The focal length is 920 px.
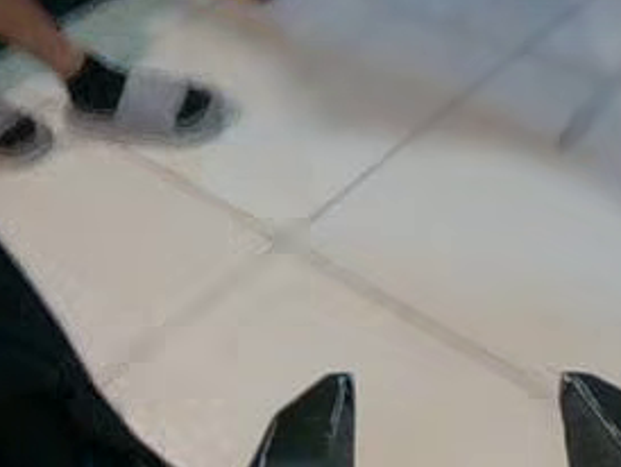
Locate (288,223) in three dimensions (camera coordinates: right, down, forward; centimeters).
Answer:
(-2.7, -1.2, 122.3)

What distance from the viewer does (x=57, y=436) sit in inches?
10.66

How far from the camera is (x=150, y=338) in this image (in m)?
1.110

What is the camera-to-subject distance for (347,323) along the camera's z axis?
108.1 centimetres

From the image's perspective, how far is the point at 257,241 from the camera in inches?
47.51

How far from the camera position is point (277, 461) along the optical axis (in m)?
0.089

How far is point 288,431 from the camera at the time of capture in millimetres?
94

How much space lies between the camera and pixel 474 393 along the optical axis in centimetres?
98.1

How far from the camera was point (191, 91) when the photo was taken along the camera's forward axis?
1.370 meters

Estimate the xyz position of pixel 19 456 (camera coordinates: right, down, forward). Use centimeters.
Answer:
(-7.8, 6.0, 25.2)

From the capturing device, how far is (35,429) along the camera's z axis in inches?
10.35
